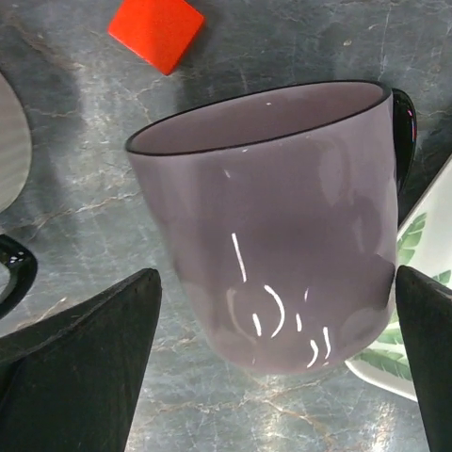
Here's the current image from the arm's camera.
The horizontal direction the mug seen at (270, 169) must move in the image to reach the orange cube seen at (153, 25) is left.
Looking at the image, the mug is positioned relative to the orange cube seen at (153, 25) in this vertical direction: down.
